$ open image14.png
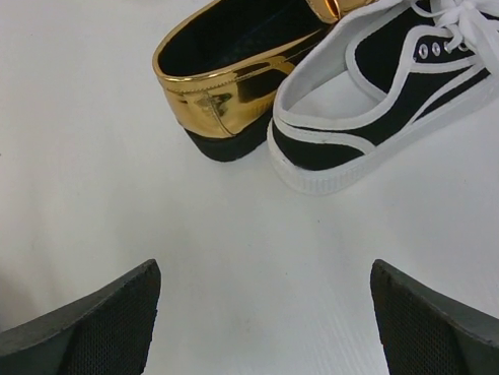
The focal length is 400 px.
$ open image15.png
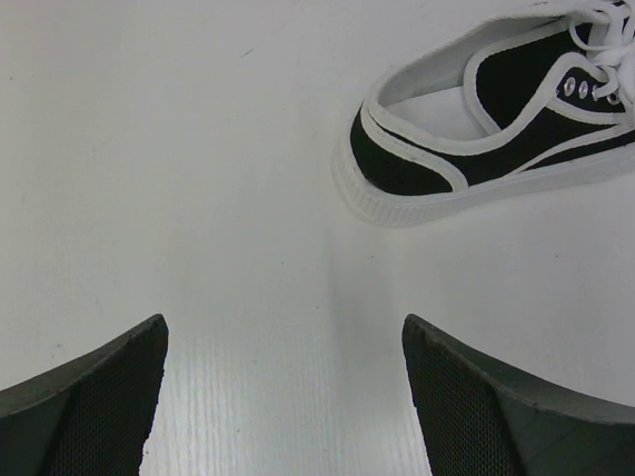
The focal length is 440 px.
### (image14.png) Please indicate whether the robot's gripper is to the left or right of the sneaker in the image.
Left

